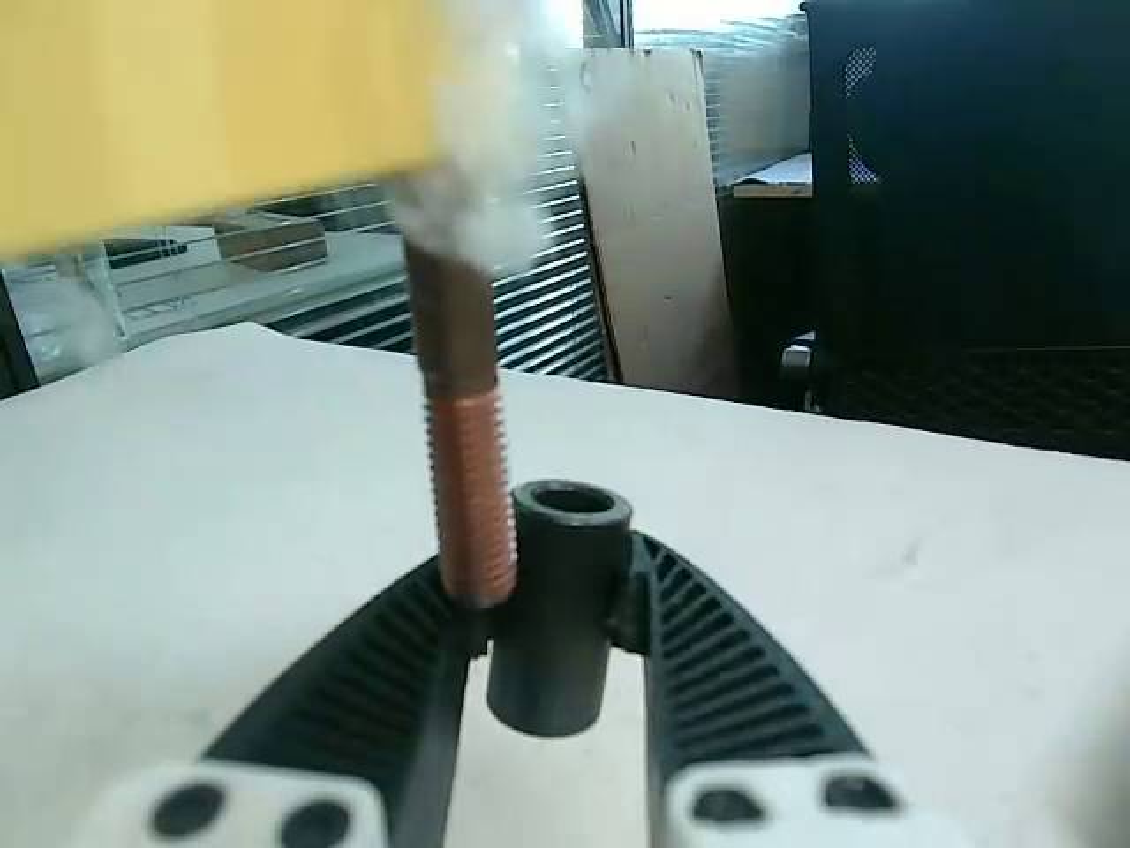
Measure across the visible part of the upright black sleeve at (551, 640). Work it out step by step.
Physical size ≈ 4.0 cm
Edge pixels: (534, 735), (581, 483)
Apparent size = sqrt((581 - 534)^2 + (735 - 483)^2) = 256 px
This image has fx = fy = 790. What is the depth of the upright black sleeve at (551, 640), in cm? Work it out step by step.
Distance = focal length * physical size / apparent size = 790 * 4.0 / 256 = 12.3 cm
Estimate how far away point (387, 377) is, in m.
0.567
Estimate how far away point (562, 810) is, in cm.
21.8
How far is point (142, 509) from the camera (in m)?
0.405
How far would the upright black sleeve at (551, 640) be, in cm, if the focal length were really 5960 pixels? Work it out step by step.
Distance = focal length * physical size / apparent size = 5960 * 4.0 / 256 = 93.1 cm
